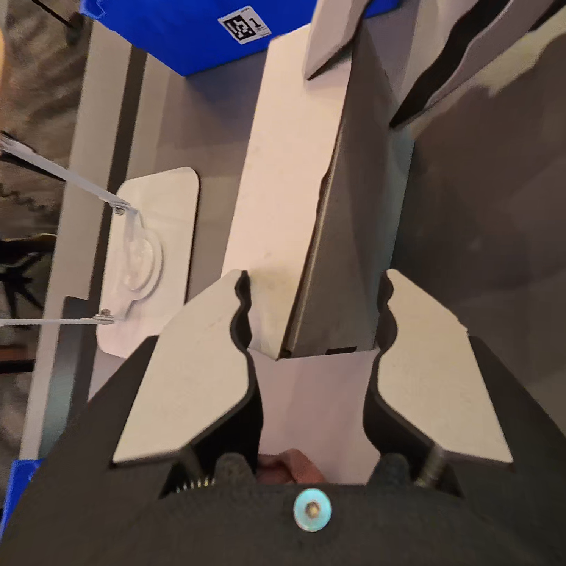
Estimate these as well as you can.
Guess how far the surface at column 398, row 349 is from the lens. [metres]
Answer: Close to 0.081 m.
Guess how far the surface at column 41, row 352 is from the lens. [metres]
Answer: Close to 0.536 m.
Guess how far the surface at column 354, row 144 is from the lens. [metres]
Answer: Close to 0.144 m.
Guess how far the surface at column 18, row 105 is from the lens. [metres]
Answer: Close to 3.214 m.
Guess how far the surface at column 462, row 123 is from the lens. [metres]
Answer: Close to 0.200 m.
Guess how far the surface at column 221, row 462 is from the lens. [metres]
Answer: Close to 0.058 m.
